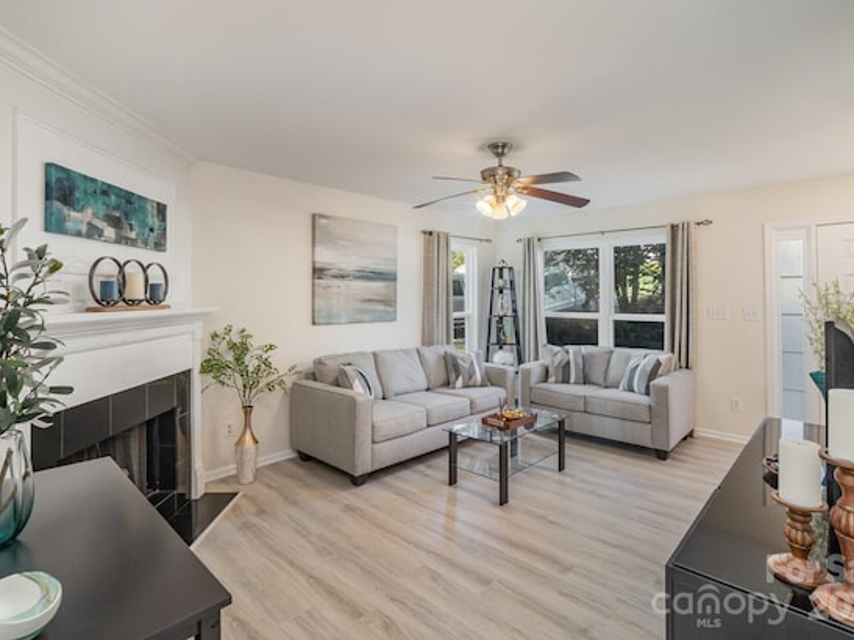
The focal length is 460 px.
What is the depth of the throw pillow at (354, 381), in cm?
373.8
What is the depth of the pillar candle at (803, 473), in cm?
103.1
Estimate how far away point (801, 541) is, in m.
1.046
